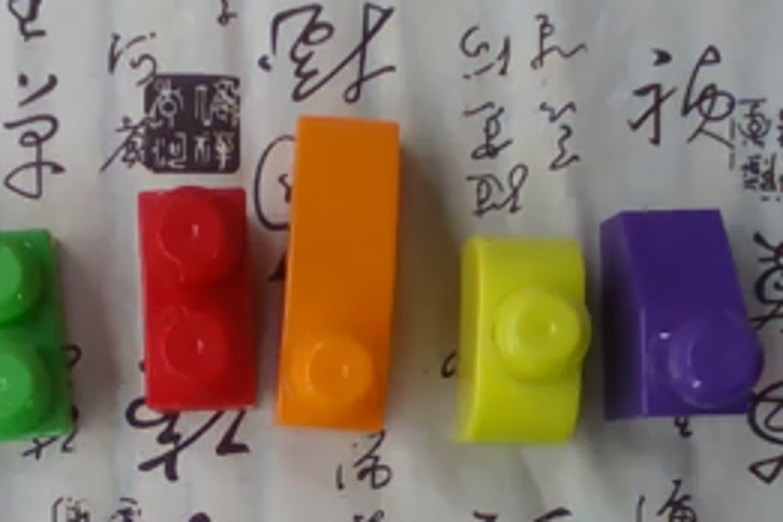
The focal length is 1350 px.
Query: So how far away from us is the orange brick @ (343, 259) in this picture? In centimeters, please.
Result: Close to 38.8 centimeters.
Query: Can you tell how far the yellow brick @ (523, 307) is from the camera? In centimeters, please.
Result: 37.1 centimeters.
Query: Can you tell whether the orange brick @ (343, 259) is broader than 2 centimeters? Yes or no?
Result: Yes
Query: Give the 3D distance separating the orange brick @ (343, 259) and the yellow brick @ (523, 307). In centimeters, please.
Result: Roughly 5.4 centimeters.
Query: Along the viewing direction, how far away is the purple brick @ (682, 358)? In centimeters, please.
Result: About 37.3 centimeters from the camera.
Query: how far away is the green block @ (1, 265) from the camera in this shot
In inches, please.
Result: I'd say 15.2 inches.
